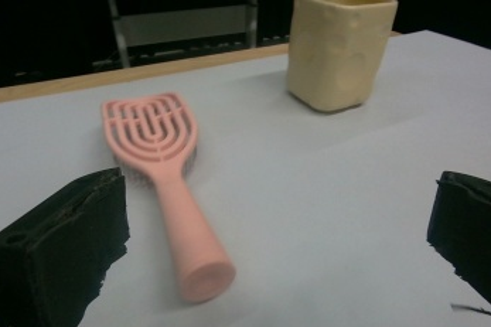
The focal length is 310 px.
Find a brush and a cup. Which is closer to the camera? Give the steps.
Brush: at (162, 155), depth ≈ 23.0 cm
Cup: at (338, 48), depth ≈ 28.9 cm
Comparison: 23.0 < 28.9
Closer to the camera: brush
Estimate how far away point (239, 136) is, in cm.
30.0
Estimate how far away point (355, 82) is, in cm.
32.3
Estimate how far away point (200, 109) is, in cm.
33.9
